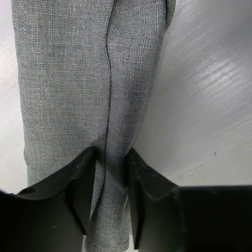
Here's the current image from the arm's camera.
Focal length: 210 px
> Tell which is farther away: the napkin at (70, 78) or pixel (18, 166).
The farther one is pixel (18, 166).
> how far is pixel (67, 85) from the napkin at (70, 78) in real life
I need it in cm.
Roughly 0.5 centimetres.
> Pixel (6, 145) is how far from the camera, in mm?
Looks like 166 millimetres.
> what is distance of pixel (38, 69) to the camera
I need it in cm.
12.8 centimetres from the camera.
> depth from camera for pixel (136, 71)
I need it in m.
Maybe 0.116 metres.
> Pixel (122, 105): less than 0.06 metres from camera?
No
